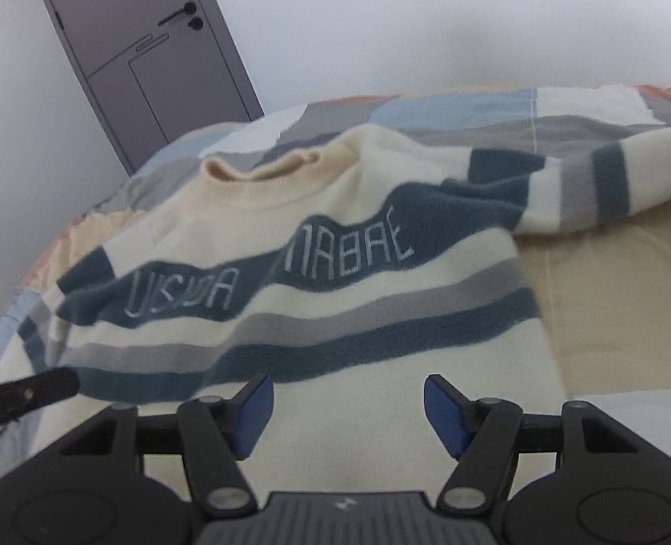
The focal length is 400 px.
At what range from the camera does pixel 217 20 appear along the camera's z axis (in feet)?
3.530

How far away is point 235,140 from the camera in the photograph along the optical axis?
29.15 inches

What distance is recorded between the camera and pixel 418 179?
1.114 feet

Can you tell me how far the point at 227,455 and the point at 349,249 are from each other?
0.281 metres

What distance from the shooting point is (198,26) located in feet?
3.635

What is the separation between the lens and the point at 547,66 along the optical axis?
2.681 feet

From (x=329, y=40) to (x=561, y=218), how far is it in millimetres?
988

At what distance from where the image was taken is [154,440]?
3.13 inches

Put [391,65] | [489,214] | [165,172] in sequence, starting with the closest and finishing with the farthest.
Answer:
[489,214], [165,172], [391,65]

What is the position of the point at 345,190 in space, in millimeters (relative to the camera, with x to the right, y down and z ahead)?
(10, -82, 397)

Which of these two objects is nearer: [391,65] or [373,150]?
[373,150]

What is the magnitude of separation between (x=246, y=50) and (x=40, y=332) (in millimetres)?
1061

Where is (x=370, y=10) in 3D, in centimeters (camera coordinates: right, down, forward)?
(8.8, -70.9, 90.5)

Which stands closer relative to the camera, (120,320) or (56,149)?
(120,320)

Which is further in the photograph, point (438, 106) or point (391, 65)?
point (391, 65)

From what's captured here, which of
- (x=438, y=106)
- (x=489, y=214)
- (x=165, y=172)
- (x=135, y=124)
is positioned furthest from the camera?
(x=135, y=124)

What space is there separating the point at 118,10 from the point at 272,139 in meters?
1.166

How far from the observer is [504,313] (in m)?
0.241

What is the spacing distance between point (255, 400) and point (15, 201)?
1.769m

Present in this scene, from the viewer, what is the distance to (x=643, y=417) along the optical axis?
16.5 centimetres

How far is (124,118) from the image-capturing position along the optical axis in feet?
5.003

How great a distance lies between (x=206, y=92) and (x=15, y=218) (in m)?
0.952

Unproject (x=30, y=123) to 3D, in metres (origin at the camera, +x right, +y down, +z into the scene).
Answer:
(-1.318, -0.653, 1.258)
